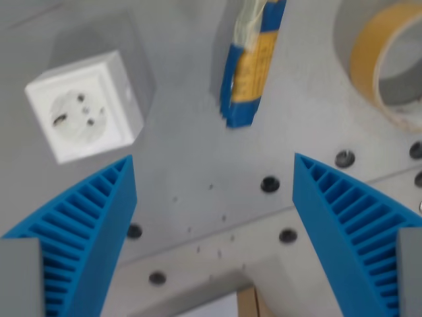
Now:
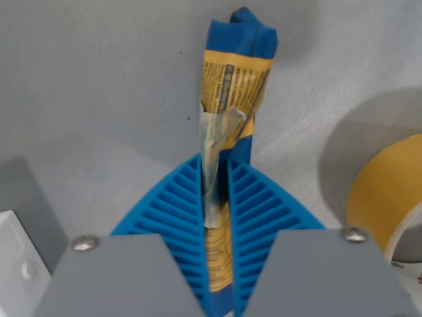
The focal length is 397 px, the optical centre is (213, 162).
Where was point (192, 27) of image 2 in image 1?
out of view
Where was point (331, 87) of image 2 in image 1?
out of view
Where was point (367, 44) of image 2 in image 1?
out of view
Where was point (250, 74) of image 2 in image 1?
out of view
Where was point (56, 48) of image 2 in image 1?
out of view
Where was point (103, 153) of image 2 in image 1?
[181, 12]
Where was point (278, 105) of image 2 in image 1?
out of view
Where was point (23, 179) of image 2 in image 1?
[124, 30]
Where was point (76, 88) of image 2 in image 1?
out of view
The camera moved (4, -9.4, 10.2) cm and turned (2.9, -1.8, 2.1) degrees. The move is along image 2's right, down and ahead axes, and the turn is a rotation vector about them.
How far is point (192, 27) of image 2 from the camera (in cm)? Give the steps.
Same point in image 1: out of view, so can't triangulate
Depth by eye: about 18.7 cm
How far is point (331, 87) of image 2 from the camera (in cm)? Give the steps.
Same point in image 1: out of view, so can't triangulate
Depth by eye: about 19.9 cm
